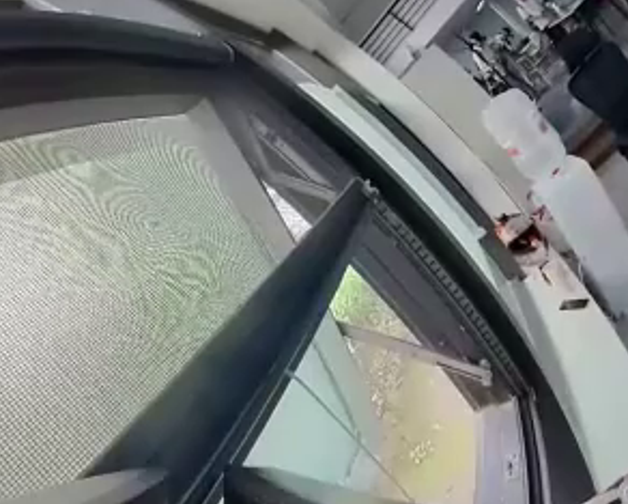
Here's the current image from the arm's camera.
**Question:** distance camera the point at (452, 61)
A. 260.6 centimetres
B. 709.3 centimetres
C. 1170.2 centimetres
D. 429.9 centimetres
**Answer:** A.

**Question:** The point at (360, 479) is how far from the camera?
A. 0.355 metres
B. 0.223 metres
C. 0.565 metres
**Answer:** C.

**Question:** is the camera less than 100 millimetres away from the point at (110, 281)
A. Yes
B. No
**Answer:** B.

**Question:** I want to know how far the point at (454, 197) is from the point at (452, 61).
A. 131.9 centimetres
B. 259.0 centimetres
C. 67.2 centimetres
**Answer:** A.

